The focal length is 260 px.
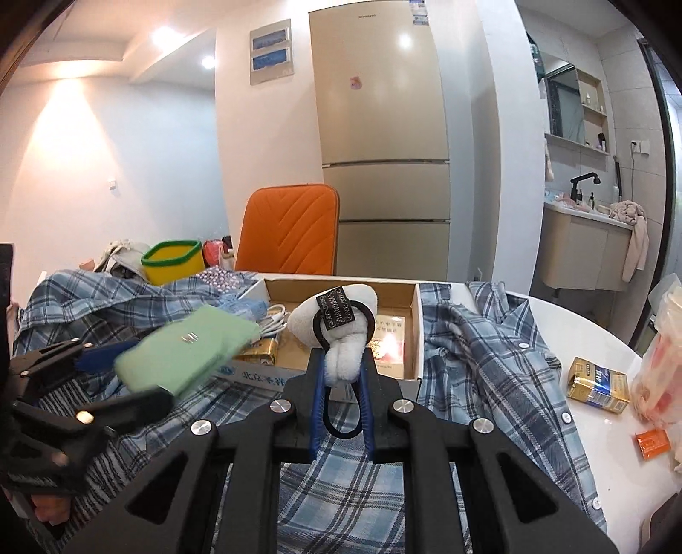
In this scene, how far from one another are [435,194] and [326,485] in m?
1.024

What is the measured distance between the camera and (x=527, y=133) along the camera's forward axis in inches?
30.47

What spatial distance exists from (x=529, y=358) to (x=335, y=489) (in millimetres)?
227

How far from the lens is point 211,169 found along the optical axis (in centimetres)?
286.9

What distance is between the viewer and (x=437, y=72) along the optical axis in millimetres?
720

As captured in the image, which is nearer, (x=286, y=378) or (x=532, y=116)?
(x=286, y=378)

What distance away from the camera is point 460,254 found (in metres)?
1.544

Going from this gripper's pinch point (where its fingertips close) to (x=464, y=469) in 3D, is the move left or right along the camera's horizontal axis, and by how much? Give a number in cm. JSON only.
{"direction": "right", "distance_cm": 3.7}

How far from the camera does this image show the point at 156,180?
2.213 meters

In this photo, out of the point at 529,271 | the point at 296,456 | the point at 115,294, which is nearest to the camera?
the point at 296,456

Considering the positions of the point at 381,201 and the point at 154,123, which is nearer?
the point at 381,201

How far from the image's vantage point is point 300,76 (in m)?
1.231

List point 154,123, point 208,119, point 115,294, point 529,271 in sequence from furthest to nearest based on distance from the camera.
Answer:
point 208,119, point 154,123, point 529,271, point 115,294

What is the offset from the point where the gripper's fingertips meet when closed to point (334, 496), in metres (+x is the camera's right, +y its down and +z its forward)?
(-0.005, 0.117, 0.017)

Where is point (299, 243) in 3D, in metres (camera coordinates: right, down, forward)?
(-0.091, -0.098, 0.578)

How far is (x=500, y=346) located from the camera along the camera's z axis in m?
0.238

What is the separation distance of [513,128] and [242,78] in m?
1.685

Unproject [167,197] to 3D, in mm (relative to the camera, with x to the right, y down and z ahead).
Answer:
(-1985, -1027, 2404)

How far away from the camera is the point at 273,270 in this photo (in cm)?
66.9

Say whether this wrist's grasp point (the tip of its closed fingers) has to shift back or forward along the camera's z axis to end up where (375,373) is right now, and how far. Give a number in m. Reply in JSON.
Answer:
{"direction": "back", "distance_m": 0.029}

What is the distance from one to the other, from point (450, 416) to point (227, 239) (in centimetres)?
316.0

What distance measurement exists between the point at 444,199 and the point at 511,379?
3.005 ft

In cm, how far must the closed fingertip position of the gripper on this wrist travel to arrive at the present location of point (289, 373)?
11.7

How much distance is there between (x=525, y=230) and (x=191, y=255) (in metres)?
1.269

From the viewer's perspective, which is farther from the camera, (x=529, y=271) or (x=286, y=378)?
(x=529, y=271)

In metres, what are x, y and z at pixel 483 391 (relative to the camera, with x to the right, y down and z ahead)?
(0.135, 0.099, 0.208)

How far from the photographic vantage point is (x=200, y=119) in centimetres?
248.2
